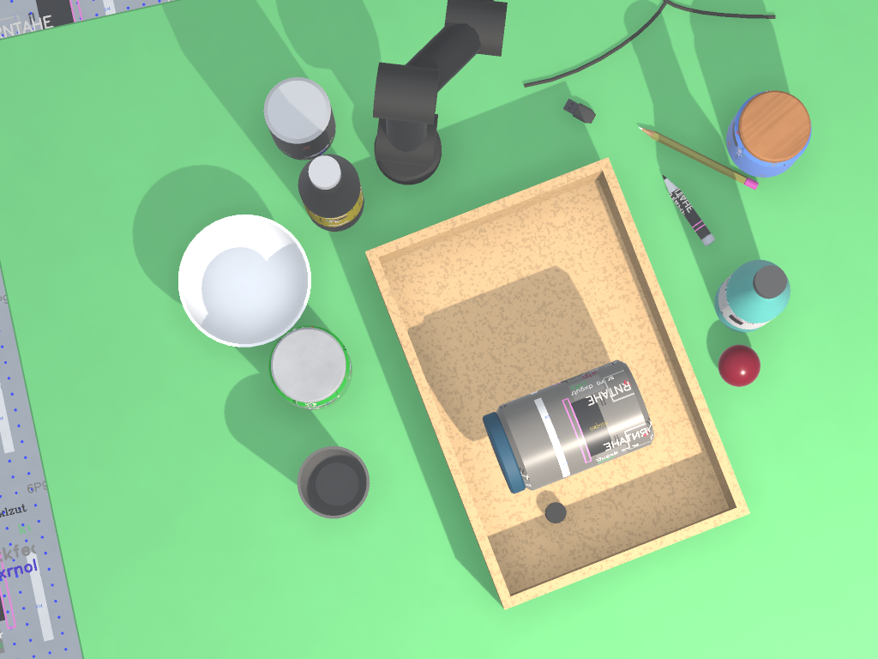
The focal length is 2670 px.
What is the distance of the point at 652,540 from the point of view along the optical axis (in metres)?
2.639

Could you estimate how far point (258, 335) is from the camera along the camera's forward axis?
2696 millimetres

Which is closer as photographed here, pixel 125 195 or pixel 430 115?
pixel 430 115

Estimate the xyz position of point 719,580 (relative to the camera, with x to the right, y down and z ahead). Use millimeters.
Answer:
(284, 254, 2697)

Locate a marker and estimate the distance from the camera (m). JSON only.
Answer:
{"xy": [689, 213], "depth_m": 2.714}

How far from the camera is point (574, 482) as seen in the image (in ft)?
8.866

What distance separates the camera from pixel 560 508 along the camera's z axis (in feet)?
8.805

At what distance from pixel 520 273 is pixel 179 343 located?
35.5 centimetres

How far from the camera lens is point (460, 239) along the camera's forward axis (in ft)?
8.931

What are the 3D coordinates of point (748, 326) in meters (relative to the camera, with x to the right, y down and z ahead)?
(0.307, -0.003, 2.642)

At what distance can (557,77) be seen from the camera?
2.734 metres

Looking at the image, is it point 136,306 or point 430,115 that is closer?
point 430,115

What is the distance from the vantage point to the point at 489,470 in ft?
8.870

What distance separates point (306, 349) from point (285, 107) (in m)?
0.238

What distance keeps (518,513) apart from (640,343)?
213mm

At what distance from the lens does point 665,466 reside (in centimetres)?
270.3

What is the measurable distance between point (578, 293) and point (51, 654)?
1035 millimetres
